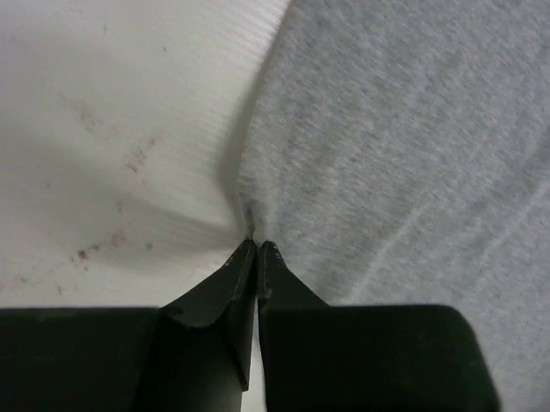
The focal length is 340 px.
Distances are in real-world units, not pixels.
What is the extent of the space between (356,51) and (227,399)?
131mm

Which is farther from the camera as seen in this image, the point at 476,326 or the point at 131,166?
the point at 476,326

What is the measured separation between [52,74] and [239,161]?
0.238ft

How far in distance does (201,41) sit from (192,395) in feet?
0.382

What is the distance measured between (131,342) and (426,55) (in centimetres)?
15.8

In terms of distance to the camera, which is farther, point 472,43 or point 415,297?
point 415,297

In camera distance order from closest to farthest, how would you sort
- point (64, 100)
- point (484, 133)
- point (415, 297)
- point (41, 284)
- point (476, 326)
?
point (64, 100) < point (41, 284) < point (484, 133) < point (415, 297) < point (476, 326)

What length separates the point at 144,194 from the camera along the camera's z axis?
5.37 inches

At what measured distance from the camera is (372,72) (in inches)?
5.57

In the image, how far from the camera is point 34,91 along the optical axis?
0.114 metres

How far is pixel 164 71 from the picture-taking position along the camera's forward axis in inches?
4.83

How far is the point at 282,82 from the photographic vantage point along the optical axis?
0.440ft

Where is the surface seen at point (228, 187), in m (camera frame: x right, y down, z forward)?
(-0.020, -0.008, 0.145)

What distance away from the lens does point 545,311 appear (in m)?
0.233

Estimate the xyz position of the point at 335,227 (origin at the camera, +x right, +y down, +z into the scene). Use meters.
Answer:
(0.029, 0.010, 0.161)

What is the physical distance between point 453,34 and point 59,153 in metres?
0.167

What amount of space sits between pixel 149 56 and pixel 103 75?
0.057 ft

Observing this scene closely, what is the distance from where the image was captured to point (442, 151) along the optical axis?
16.4 cm

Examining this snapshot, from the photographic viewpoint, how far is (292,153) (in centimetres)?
14.5

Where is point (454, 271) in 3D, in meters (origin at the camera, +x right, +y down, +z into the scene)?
(0.103, 0.038, 0.194)

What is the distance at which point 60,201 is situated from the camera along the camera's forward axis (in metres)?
0.128

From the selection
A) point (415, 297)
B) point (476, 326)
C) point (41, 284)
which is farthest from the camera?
point (476, 326)
